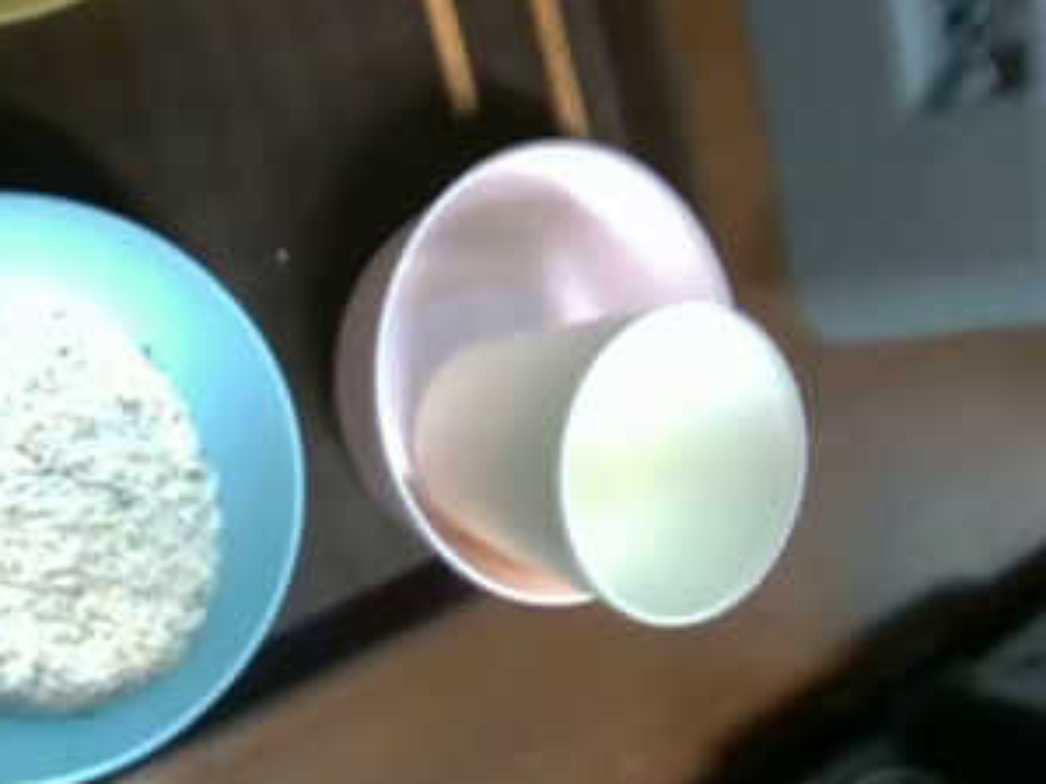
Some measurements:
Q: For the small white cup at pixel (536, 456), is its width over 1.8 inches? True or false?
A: true
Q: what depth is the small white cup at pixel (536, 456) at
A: 10.0 inches
